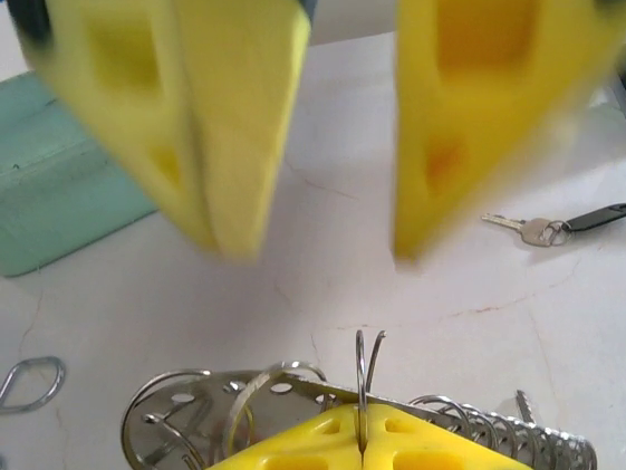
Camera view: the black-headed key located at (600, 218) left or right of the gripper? right
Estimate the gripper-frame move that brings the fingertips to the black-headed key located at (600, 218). Right by 15.8 cm, down by 2.4 cm, forward by 20.5 cm
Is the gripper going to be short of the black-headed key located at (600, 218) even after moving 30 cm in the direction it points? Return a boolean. False
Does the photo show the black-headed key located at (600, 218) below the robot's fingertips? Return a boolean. False
